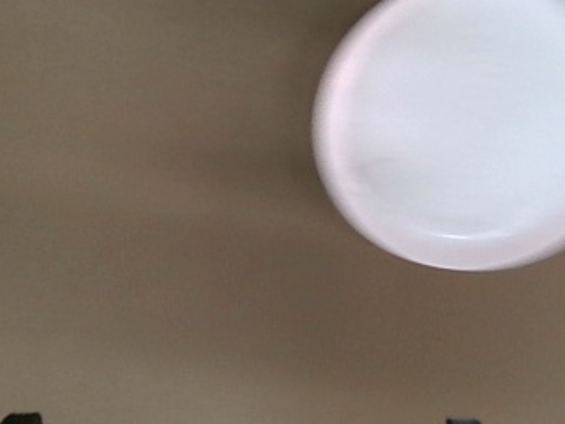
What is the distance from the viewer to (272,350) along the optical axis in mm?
495

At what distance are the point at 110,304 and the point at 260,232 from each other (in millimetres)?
125

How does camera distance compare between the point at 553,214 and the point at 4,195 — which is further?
the point at 4,195

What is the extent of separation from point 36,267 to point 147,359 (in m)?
0.104

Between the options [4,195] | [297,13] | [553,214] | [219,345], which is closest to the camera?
[297,13]

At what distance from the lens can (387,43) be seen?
388mm

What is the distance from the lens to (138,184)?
44.7cm

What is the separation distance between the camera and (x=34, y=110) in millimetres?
431

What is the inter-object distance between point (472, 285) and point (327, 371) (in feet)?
0.403

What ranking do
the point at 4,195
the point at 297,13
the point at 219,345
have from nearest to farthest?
1. the point at 297,13
2. the point at 4,195
3. the point at 219,345

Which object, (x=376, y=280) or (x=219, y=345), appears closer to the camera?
(x=376, y=280)

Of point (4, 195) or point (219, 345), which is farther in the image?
point (219, 345)

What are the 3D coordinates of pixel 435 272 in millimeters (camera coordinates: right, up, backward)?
(102, -40, -458)

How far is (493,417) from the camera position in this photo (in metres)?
0.505

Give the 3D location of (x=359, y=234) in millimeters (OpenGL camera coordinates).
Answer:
(51, -14, -450)

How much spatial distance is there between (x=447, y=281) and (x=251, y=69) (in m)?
0.192

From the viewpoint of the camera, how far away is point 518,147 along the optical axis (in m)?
0.411

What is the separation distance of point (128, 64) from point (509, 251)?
0.263 m

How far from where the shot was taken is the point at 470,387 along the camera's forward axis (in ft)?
1.626

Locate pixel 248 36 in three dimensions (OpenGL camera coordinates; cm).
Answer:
(-2.0, 10.3, -39.9)

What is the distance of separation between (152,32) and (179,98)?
4.2cm

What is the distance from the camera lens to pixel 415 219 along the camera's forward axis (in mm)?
436

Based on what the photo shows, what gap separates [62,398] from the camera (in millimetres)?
532
